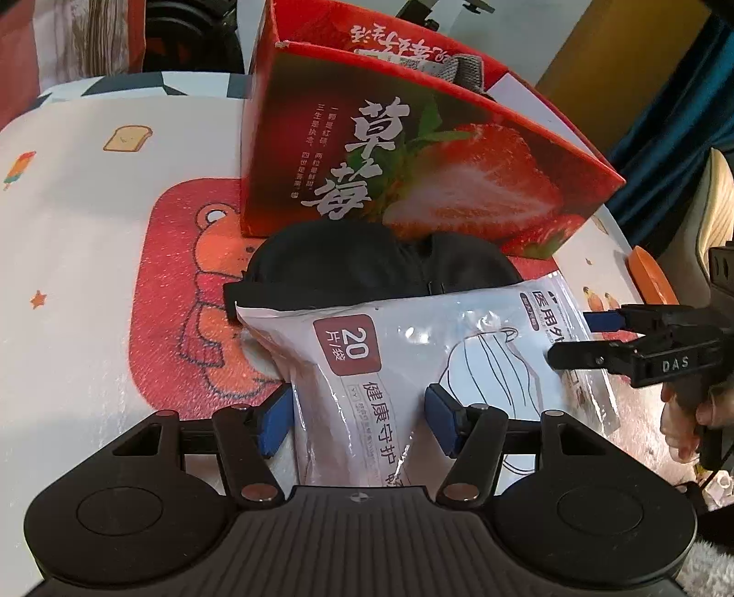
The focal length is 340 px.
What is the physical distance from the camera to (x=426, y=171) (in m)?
0.19

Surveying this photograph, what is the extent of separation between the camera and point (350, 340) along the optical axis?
15.3 centimetres

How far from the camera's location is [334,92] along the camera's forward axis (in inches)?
5.44

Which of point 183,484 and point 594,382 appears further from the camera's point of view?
point 594,382

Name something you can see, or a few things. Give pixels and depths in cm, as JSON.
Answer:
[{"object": "red strawberry box", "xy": [413, 160], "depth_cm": 18.4}, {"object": "white cartoon-print mat", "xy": [92, 229], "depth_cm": 17.4}]

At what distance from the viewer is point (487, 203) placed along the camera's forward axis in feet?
0.75

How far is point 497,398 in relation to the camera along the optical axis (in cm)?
17.4

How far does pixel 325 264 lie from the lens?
0.681 ft

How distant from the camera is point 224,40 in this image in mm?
581

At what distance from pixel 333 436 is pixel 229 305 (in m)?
0.09

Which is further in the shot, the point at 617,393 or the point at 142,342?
the point at 617,393

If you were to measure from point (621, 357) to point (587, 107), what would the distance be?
0.76m

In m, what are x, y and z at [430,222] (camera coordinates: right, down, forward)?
(0.050, -0.063, 0.236)

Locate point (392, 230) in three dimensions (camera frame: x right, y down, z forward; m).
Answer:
(0.022, -0.055, 0.235)

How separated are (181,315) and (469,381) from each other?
0.16 m

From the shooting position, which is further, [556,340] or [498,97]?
[498,97]

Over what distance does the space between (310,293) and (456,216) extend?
122mm

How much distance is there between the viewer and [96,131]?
216 millimetres
